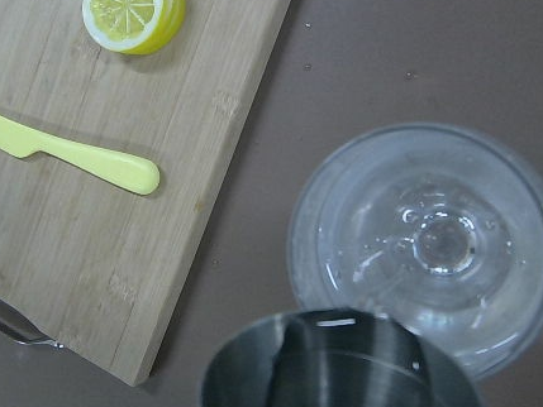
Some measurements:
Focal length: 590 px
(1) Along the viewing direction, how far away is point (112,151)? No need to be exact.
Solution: 374 mm.
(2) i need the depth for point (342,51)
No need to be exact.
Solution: 348 mm.
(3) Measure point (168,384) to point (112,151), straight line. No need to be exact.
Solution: 154 mm.
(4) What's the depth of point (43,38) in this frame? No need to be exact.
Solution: 404 mm.
